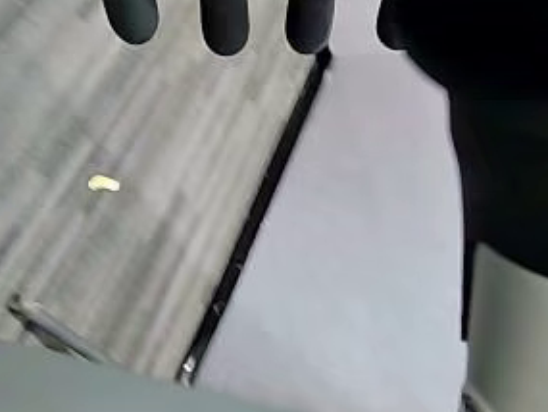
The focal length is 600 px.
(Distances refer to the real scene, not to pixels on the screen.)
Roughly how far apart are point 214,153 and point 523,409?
109.1 cm

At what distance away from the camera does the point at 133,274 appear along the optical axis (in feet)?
3.252

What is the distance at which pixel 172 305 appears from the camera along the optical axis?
1.086 m

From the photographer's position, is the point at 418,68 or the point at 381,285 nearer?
the point at 418,68

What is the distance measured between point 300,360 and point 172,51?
23.27 inches

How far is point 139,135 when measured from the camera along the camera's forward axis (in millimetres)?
990

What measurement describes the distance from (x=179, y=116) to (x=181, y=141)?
1.77 inches

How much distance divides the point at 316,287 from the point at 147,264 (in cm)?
32.6

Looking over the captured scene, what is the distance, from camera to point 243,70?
4.124ft

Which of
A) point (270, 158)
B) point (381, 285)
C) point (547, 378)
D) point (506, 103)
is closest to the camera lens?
point (506, 103)

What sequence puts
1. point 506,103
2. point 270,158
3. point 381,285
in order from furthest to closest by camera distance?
1. point 270,158
2. point 381,285
3. point 506,103

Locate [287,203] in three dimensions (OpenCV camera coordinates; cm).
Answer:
(2.9, -0.7, 130.4)

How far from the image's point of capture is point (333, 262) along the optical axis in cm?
117.2

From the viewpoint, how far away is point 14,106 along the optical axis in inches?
31.00

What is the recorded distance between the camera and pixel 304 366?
1.060m

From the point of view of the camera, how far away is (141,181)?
1000 mm

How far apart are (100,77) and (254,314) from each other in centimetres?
51.9

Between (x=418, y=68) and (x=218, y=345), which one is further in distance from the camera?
(x=218, y=345)

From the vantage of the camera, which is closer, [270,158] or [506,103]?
[506,103]

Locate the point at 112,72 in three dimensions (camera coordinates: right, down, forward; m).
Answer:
(-0.249, -0.207, 0.932)

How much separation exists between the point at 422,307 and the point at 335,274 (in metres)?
0.179

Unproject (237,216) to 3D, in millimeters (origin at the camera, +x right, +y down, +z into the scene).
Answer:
(-76, 21, 1257)

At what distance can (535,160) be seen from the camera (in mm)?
78
